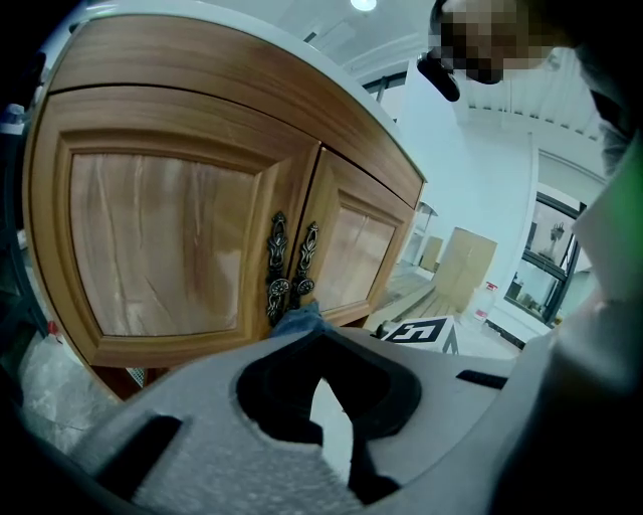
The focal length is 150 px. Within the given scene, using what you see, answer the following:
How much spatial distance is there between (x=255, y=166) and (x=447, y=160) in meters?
2.893

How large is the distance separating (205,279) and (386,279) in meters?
0.356

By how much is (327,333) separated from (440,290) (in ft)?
7.889

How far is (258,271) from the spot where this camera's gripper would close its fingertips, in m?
0.090

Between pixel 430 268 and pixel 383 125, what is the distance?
2.338 metres

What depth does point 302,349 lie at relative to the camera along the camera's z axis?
8.0cm

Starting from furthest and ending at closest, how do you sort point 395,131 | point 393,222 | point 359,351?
1. point 393,222
2. point 395,131
3. point 359,351

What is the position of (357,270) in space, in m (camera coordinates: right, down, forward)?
(0.069, 0.029, 0.276)

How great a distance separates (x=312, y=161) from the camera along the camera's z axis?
0.138 meters

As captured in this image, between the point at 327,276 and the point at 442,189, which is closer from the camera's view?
the point at 327,276

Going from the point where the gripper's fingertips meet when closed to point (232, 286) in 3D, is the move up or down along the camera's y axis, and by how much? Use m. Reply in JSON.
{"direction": "up", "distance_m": 0.020}

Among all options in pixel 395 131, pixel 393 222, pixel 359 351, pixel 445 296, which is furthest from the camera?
pixel 445 296

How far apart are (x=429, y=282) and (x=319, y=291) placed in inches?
85.63

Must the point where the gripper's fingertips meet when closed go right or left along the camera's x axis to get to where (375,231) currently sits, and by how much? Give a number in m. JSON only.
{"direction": "right", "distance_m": 0.091}

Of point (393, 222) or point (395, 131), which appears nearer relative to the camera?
point (395, 131)

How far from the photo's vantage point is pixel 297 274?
0.602 ft

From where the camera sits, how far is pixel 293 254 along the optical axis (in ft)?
0.563

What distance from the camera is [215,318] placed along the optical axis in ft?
0.476

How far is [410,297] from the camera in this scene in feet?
3.744

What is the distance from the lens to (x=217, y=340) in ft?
0.492

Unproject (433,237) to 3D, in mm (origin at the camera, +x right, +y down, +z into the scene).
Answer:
(1665, -240, 1910)

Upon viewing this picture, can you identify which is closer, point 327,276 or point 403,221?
point 327,276

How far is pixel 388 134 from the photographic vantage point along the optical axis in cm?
17.8

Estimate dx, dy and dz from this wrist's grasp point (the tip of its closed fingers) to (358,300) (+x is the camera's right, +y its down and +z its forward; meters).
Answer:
(0.078, 0.050, 0.215)

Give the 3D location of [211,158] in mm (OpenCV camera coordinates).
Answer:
(-84, -75, 91)

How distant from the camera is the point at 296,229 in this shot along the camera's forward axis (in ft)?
0.522

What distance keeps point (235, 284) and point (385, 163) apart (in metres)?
0.258
